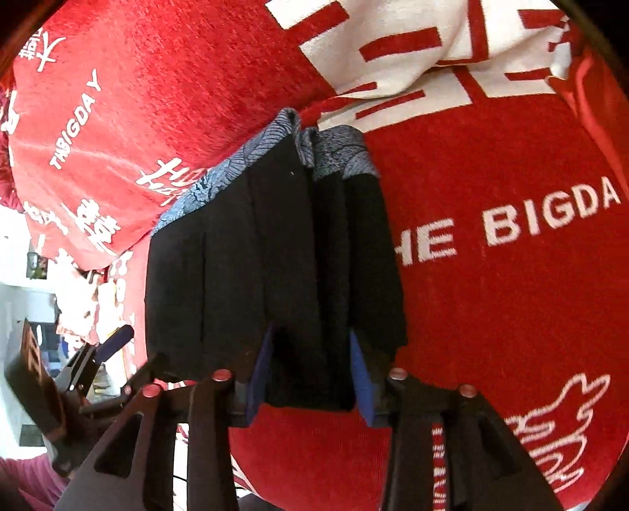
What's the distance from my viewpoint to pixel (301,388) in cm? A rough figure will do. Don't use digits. Twelve centimetres.
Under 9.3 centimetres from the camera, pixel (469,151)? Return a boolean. False
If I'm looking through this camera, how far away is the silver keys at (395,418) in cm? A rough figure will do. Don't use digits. No silver keys visible.
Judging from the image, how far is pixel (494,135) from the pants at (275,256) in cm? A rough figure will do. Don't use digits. Nineteen centimetres.
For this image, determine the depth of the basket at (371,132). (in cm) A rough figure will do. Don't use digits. No basket visible.
